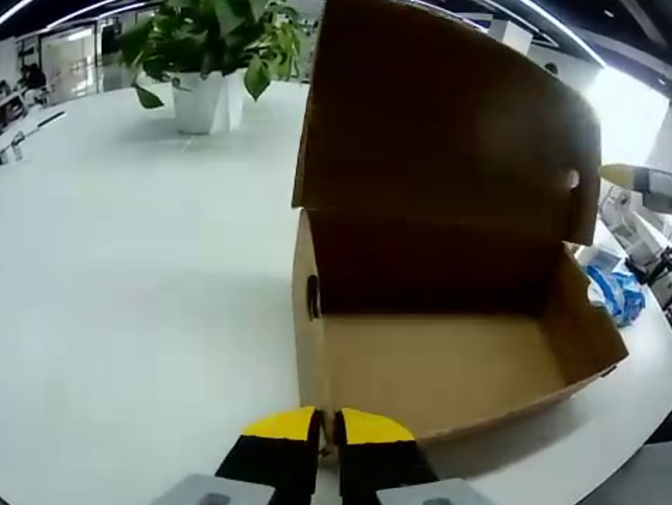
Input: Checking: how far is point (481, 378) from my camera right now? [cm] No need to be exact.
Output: around 22 cm
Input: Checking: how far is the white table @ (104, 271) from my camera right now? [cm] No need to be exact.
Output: around 24 cm
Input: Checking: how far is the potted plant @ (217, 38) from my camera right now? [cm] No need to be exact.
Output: around 33 cm
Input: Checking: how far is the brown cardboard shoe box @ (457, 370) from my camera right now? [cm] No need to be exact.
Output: around 22 cm
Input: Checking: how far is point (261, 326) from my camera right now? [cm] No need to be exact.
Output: around 24 cm
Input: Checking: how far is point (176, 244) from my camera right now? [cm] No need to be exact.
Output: around 28 cm
